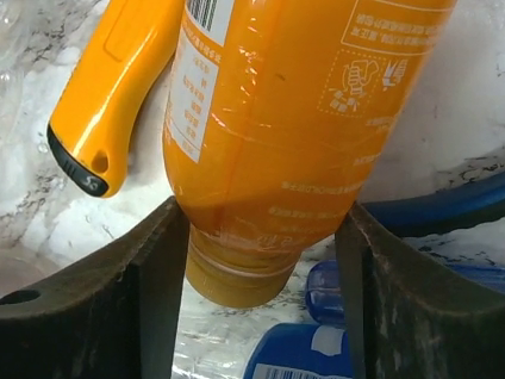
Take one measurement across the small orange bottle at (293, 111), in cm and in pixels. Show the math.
Real span: about 5.5 cm
Edge pixels: (172, 71), (385, 142)
Span in pixels = sqrt((385 - 172)^2 + (142 - 71)^2) = 225 px
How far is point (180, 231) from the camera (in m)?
0.135
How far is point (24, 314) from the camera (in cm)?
6.3
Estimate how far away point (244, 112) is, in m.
0.102
